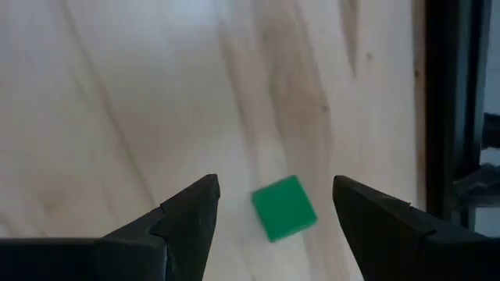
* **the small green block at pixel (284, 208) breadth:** 3 centimeters
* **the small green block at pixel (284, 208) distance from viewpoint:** 16 centimeters
